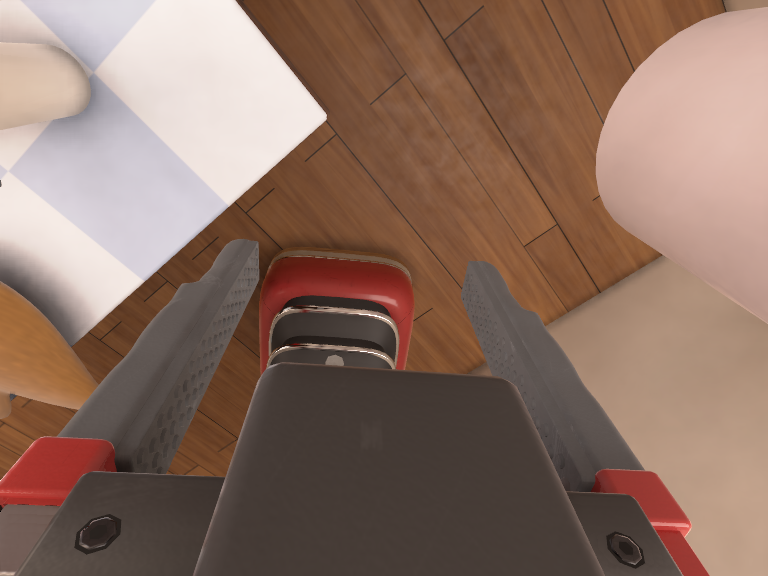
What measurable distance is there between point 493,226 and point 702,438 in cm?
74.5

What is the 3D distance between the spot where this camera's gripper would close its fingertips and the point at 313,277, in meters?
1.005

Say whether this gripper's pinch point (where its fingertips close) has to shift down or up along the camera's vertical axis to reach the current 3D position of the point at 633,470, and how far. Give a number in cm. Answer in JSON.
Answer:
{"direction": "down", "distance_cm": 4.2}

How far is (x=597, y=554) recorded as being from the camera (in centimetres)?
5.6

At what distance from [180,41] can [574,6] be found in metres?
1.023

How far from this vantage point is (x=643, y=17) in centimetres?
107.1

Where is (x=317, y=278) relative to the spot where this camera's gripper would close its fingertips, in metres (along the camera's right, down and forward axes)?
(-0.173, -0.019, 0.987)

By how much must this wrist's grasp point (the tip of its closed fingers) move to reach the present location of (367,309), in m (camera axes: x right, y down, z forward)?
(-0.036, 0.065, 0.975)

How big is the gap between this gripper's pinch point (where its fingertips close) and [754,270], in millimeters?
315

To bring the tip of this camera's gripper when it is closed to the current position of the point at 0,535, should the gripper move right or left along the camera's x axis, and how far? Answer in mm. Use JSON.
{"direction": "left", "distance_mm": 44}

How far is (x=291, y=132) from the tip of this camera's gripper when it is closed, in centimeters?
36.6

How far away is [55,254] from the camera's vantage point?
53.7 centimetres

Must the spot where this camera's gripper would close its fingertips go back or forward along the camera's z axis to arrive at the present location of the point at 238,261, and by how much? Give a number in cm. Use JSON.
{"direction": "back", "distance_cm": 2.5}

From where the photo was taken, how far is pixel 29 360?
21.13 inches

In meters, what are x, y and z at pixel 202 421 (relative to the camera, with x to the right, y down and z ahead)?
(-0.709, 0.522, 1.660)

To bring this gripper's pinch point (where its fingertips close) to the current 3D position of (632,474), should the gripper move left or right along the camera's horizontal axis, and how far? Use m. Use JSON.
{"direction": "right", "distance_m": 0.055}

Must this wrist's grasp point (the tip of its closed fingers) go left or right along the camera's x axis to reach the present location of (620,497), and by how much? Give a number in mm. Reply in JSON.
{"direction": "right", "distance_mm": 44}

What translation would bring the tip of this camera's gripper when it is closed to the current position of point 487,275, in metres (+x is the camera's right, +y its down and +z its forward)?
(0.046, 0.003, -0.013)

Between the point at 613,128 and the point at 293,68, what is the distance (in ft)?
1.178

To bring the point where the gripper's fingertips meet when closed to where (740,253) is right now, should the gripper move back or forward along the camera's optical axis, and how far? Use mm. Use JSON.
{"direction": "forward", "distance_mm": 152}
